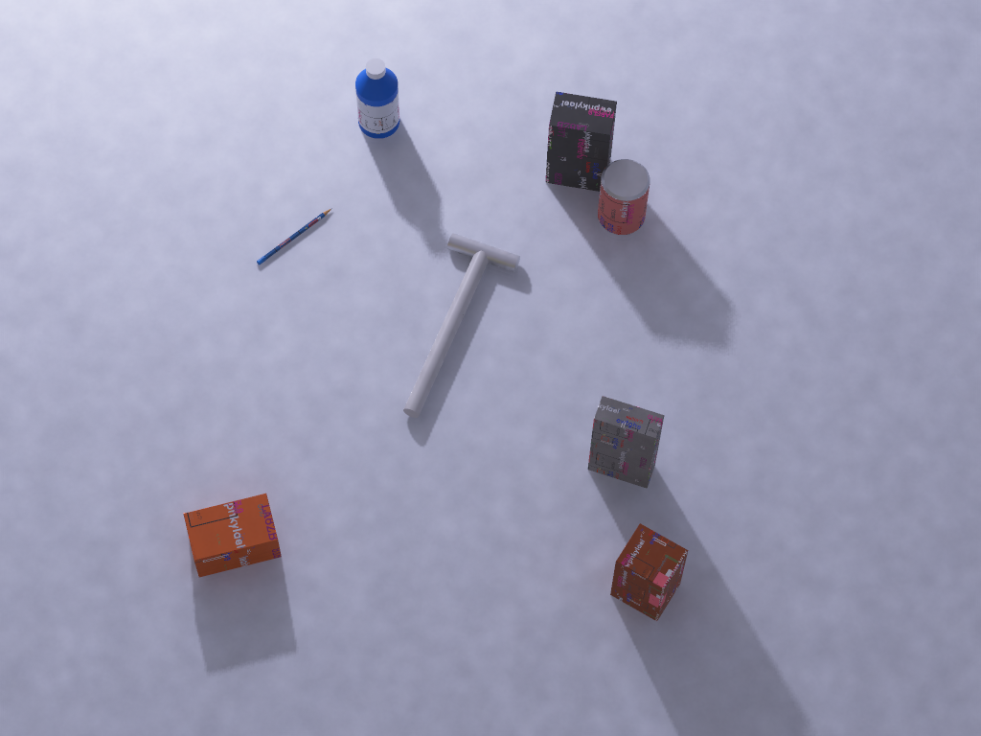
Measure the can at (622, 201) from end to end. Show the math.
Actual size ≈ 12.2 cm
Edges: (619, 234), (627, 159)
Size in the image = sqrt((627 - 619)^2 + (234 - 159)^2) = 75 px
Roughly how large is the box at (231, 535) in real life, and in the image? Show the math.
Actual size ≈ 11.8 cm
Edges: (191, 545), (273, 525)
Size in the image = sqrt((273 - 191)^2 + (545 - 525)^2) = 84 px
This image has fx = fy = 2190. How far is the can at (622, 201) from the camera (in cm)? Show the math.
Distance from the camera = focal length * actual size / size in the image = 2190 * 12.2 / 75 = 356.2 cm
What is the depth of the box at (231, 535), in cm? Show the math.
Distance from the camera = focal length * actual size / size in the image = 2190 * 11.8 / 84 = 307.6 cm
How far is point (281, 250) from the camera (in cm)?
336.6
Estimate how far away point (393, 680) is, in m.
3.054
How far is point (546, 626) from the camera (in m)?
3.093
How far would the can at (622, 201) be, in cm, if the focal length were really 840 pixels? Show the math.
Distance from the camera = focal length * actual size / size in the image = 840 * 12.2 / 75 = 136.6 cm
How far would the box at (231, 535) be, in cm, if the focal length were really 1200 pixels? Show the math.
Distance from the camera = focal length * actual size / size in the image = 1200 * 11.8 / 84 = 168.6 cm
